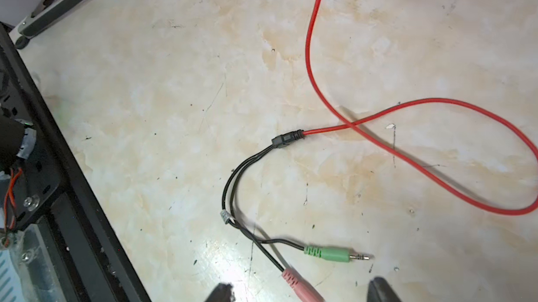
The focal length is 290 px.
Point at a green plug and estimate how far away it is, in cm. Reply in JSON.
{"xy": [341, 254], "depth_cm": 21.5}
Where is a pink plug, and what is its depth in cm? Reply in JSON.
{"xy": [303, 290], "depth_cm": 21.5}
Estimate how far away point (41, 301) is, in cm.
27.0
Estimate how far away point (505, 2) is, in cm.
25.4
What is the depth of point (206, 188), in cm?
27.1
